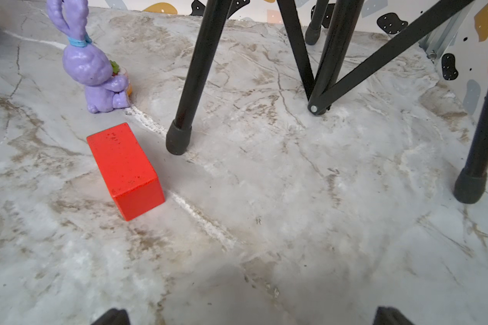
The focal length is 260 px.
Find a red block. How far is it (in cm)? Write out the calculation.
Pixel: (127, 169)
Endpoints: (106, 129), (147, 211)
Size in pixels = √((147 - 106)² + (211 - 129)²) = 92 px
Actual size ≈ 6.1 cm
Distance = focal length · actual size / size in pixels = 260 · 6.1 / 92 = 17.2 cm
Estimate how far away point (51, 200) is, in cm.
17.9
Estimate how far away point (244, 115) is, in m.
0.246
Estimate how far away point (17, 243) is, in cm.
16.0
